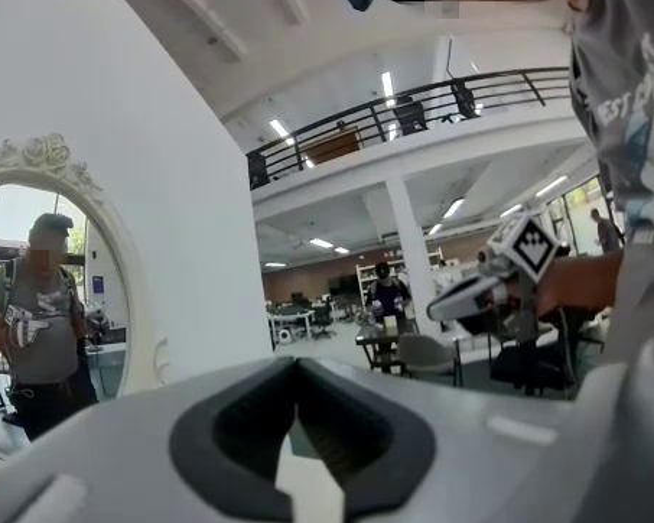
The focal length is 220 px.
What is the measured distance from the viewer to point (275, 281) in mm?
6097

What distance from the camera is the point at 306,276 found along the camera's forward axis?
20.995ft

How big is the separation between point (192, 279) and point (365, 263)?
19.507ft

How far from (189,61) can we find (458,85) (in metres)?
4.828

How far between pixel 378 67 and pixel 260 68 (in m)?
2.386

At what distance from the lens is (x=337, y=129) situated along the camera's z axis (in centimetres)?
327.2

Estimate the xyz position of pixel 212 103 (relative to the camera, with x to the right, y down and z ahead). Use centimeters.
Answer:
(-230.1, -338.5, 354.0)

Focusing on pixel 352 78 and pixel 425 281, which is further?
pixel 352 78

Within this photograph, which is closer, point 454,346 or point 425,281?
point 454,346

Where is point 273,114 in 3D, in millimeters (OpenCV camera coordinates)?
(-1099, -3298, 4177)

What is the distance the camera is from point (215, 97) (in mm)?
3489

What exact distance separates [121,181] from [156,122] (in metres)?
0.298

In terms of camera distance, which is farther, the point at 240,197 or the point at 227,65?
the point at 227,65

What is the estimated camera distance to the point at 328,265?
21.100 ft

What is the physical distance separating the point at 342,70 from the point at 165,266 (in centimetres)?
491.2

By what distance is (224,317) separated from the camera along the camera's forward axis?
734mm

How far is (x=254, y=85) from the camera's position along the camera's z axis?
337.4 centimetres

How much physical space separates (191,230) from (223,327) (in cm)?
36.6

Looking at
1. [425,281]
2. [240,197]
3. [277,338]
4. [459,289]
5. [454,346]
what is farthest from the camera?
[277,338]

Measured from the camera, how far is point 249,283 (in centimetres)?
97.2

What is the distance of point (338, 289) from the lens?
6442 mm

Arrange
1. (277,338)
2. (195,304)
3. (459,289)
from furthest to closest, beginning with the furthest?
(277,338)
(195,304)
(459,289)

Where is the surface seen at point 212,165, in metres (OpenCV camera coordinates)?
(-0.496, -0.431, 0.826)
